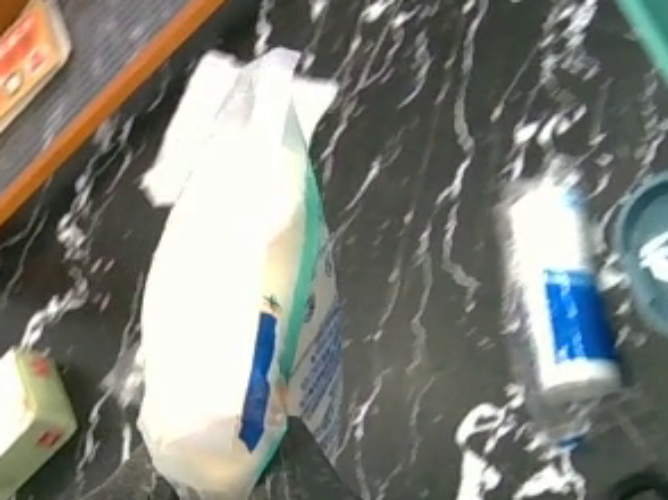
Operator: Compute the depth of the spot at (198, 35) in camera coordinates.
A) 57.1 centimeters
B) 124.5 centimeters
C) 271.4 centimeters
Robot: A
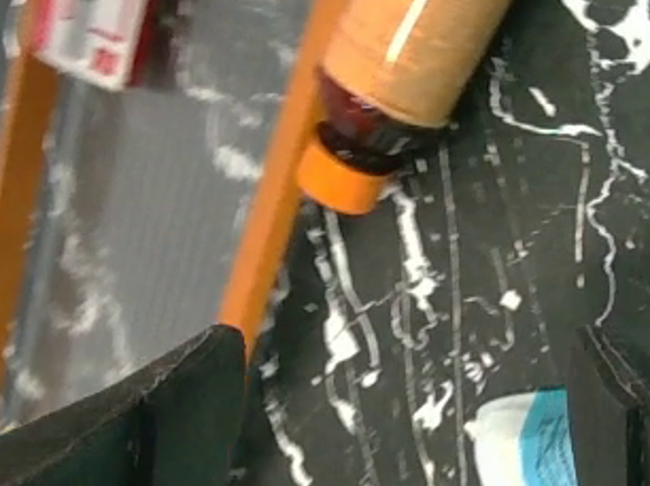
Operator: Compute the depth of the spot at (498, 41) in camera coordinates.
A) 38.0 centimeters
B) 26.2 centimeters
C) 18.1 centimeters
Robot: B
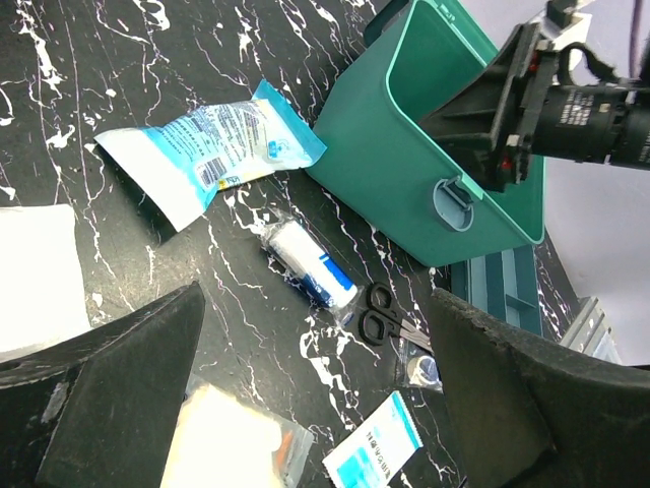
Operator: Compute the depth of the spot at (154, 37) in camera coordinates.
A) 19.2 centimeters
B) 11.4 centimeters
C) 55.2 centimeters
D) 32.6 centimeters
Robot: D
